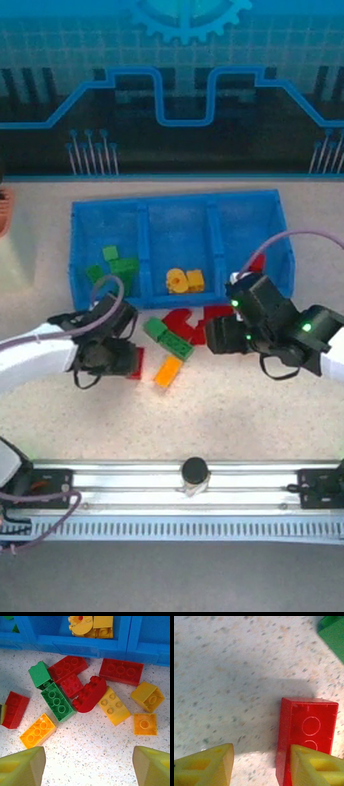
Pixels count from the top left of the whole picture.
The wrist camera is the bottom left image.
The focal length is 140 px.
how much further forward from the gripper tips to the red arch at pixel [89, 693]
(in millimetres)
128 mm
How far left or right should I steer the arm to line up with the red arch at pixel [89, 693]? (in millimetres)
2 mm right
